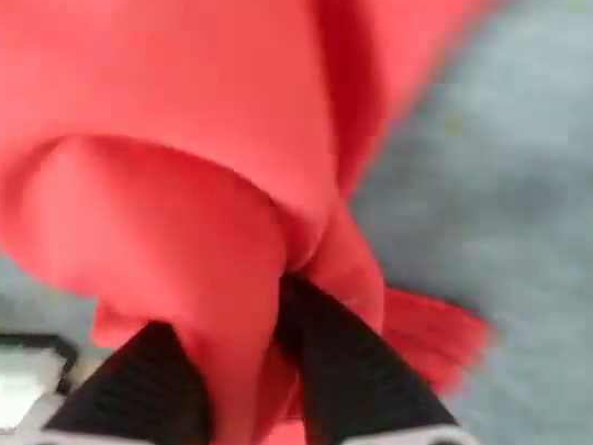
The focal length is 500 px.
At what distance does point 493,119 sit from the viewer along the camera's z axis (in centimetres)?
14.9

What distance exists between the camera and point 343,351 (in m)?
0.101

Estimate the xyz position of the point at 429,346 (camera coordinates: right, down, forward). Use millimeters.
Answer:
(48, 45, 185)

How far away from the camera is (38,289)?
20.7 cm

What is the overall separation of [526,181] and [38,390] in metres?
0.220

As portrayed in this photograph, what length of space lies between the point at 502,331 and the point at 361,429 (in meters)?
0.135

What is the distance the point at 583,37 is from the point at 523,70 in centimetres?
1.6

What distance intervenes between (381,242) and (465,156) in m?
0.042

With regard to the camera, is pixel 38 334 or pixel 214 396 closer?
pixel 214 396

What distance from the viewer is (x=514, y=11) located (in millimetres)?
131

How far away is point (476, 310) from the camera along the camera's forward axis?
192 millimetres

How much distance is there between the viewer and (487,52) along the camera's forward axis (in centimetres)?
13.8

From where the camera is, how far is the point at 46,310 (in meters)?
0.214

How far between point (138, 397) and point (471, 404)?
7.03 inches

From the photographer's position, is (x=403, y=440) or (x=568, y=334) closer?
(x=403, y=440)

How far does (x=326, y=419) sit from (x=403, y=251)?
0.341 ft

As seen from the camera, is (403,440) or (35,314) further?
(35,314)

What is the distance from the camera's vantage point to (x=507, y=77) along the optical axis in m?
0.142

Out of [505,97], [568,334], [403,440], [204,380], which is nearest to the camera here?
[403,440]

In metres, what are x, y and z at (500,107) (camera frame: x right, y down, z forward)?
(0.060, -0.034, 0.147)

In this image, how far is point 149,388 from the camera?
0.293 feet

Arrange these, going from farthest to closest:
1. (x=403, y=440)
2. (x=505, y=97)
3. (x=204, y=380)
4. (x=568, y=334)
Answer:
(x=568, y=334) → (x=505, y=97) → (x=204, y=380) → (x=403, y=440)

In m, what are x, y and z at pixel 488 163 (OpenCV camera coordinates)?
(0.060, -0.019, 0.158)
